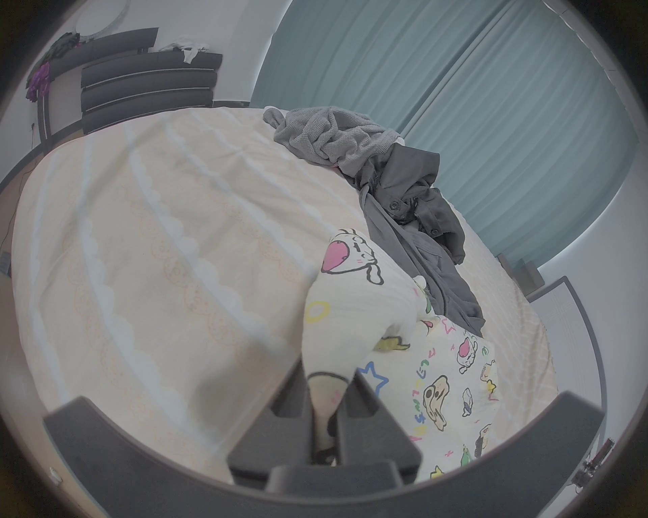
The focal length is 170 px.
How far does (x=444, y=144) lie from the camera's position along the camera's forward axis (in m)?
1.001

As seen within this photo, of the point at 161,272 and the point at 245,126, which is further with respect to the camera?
the point at 245,126

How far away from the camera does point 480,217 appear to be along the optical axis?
112.4 centimetres

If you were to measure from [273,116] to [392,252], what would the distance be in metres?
0.429

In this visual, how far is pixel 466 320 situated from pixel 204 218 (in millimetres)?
333

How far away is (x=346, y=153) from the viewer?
11.74 inches

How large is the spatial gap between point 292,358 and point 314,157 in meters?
0.326

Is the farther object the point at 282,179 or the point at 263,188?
the point at 282,179

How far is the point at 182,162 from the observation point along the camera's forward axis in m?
0.173

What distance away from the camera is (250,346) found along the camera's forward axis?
0.113 meters

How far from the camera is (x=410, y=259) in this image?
21.3 centimetres

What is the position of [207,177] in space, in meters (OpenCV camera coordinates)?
(-0.143, -0.101, 0.179)

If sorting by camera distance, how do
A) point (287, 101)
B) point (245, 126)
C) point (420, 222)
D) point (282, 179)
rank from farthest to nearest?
point (287, 101) → point (245, 126) → point (420, 222) → point (282, 179)

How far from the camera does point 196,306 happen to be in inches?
4.27

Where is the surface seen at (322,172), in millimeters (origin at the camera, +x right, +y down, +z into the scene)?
(-1, -167, 316)

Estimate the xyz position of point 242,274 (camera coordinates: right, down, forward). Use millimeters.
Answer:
(-68, 13, 140)

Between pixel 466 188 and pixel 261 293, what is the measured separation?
1.615 m

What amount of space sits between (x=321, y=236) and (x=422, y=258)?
13.6 centimetres

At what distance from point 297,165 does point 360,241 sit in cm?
25.2

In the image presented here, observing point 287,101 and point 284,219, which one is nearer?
point 284,219

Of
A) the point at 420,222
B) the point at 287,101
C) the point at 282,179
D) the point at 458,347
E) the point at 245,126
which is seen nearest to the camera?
the point at 458,347

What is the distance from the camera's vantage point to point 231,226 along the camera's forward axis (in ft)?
0.525

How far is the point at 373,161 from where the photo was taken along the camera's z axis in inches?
11.51
